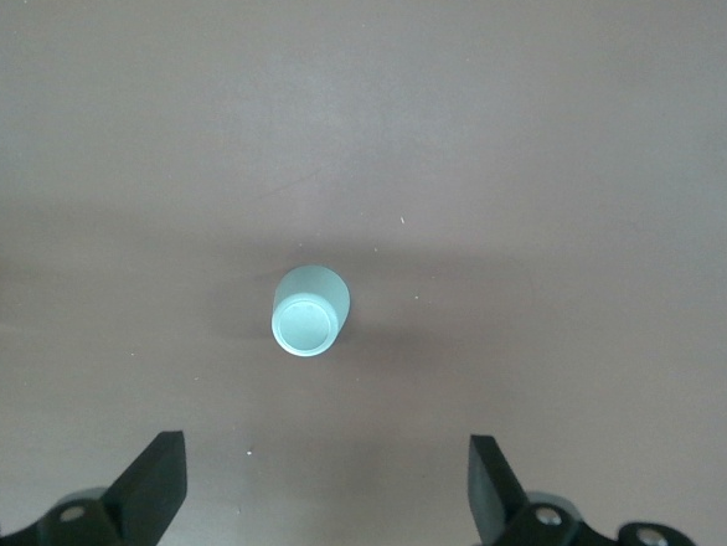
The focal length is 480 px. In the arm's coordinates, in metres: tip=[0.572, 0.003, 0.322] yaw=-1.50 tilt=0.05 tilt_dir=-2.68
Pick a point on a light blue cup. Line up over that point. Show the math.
Light blue cup: pixel (313, 297)
Going straight down, the gripper lands at: (344, 279)
Offset right in the image ≈ -0.025 m
Offset up in the image ≈ 0.000 m
Image right, in the arm's axes = (cos(yaw), sin(yaw)) = (cos(-1.50), sin(-1.50)) = (0.071, -0.997)
Image up, in the arm's axes = (-sin(yaw), cos(yaw)) = (0.997, 0.071)
Move = offset right × image right + offset up × image up = -0.025 × (0.071, -0.997) + 0.000 × (0.997, 0.071) = (-0.002, 0.025) m
Target = tip + move = (0.572, 0.003) + (-0.002, 0.025) = (0.570, 0.028) m
Distance to move = √((-0.002)² + 0.025²) = 0.025 m
Already lined up (within 0.02 m)? 0.025 ≥ 0.02, so no
